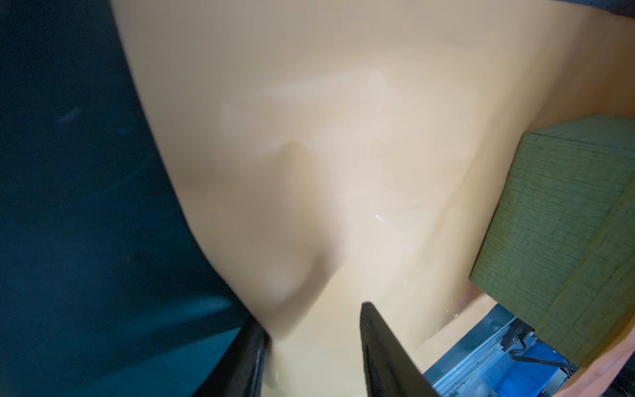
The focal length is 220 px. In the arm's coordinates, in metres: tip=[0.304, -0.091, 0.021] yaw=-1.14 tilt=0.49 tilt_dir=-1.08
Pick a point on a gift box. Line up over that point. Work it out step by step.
Gift box: pixel (564, 220)
Spot straight below the gripper: (306, 303)
Gap right in the image ≈ 0.150 m
Gap up in the image ≈ 0.018 m
Image right, in the arm's axes = (cos(yaw), sin(yaw)) = (cos(-1.14), sin(-1.14)) = (0.418, -0.909)
Image up, in the arm's axes = (-sin(yaw), cos(yaw)) = (0.909, 0.418)
Move = gap right × image right + gap up × image up = 0.150 × (0.418, -0.909) + 0.018 × (0.909, 0.418) = (0.079, -0.129) m
Target = tip + move = (0.304, -0.091) + (0.079, -0.129) = (0.383, -0.220) m
Length of the move = √(0.079² + (-0.129)²) = 0.151 m
Already lined up (within 0.02 m)? 0.151 ≥ 0.02, so no
